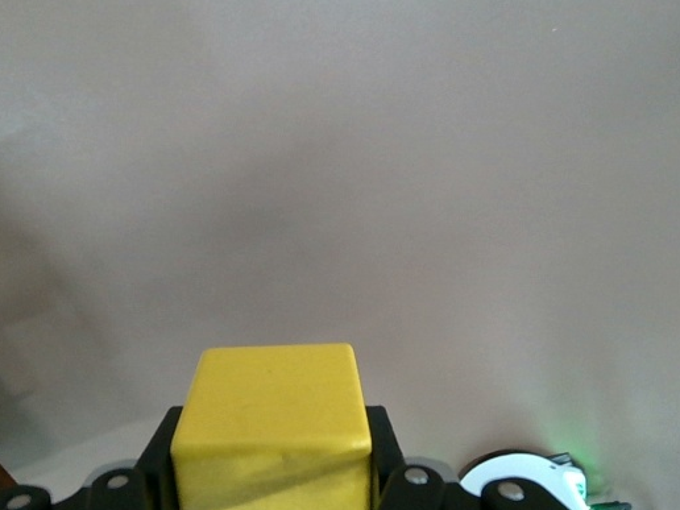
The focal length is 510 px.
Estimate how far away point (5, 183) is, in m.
0.503
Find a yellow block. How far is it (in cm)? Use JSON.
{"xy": [272, 439], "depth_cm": 12.5}
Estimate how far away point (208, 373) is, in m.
0.158
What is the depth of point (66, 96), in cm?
47.0
